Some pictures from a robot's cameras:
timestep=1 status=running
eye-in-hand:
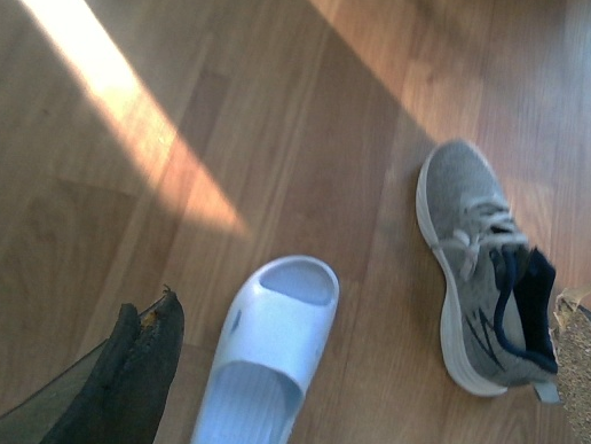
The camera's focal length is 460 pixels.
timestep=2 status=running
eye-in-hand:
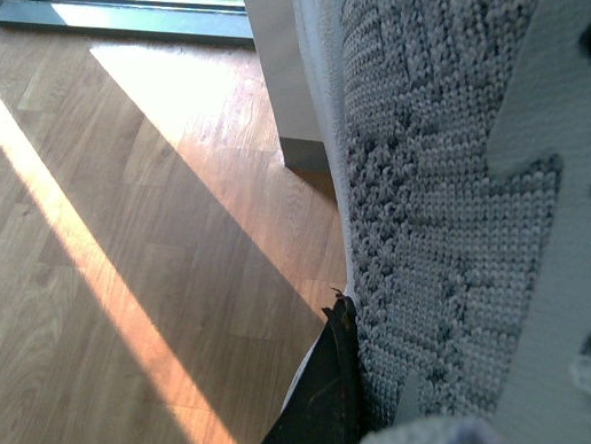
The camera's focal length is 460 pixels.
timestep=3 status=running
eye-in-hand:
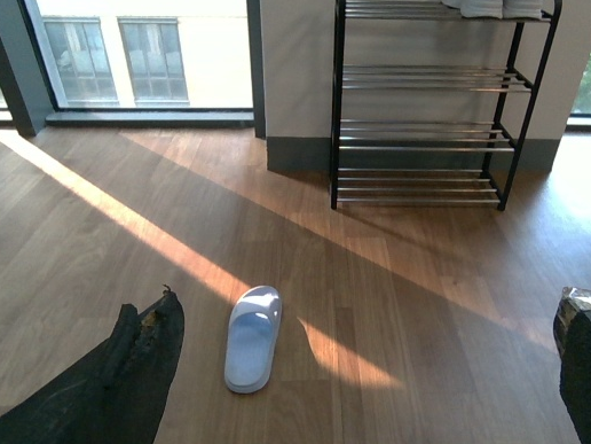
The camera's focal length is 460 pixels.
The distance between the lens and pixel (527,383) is 744 millimetres.
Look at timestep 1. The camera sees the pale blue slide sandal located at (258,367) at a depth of 452 millimetres.
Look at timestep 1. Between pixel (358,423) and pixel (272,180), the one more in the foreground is pixel (358,423).
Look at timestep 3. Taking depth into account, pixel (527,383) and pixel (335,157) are 659 millimetres apart.
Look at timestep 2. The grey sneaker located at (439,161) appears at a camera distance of 70 millimetres.
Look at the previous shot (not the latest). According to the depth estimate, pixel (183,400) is 684 millimetres from the camera.
